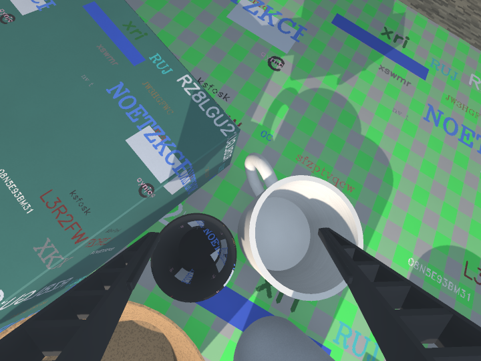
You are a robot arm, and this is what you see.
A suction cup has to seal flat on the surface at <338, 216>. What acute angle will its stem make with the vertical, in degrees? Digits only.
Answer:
90
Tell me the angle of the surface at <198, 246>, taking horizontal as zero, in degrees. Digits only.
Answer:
0
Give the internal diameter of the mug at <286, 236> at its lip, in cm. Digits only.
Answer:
7.1
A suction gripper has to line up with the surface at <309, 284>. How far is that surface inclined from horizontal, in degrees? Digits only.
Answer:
90
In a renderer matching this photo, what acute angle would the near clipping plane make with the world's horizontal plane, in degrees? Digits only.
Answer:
16
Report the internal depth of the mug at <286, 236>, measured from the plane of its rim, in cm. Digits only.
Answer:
6.3
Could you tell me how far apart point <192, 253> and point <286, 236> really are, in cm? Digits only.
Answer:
8.9
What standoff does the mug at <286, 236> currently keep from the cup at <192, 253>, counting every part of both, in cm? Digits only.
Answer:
0.8
